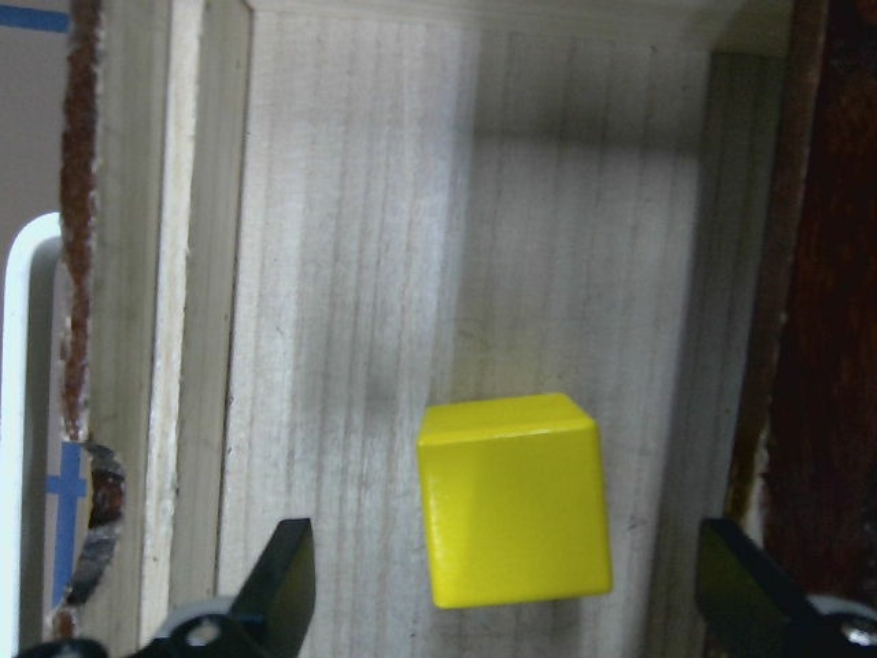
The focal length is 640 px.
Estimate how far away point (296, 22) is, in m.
0.209
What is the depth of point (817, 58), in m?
0.128
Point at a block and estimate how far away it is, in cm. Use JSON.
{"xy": [514, 501], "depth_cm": 17.1}
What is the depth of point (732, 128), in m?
0.211
